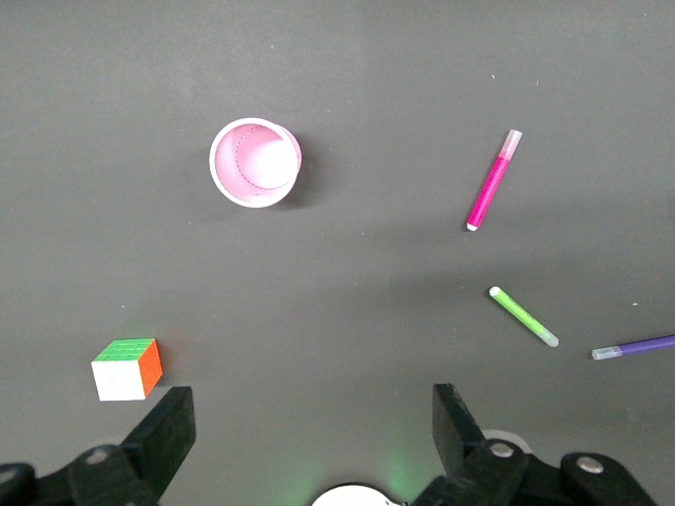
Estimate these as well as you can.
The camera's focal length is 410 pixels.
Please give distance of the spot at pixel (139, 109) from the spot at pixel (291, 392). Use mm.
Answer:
433 millimeters
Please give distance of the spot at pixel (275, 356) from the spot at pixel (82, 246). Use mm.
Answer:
299 millimeters
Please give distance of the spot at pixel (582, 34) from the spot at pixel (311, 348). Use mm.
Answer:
521 millimeters
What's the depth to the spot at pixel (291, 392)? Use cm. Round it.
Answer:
61 centimeters
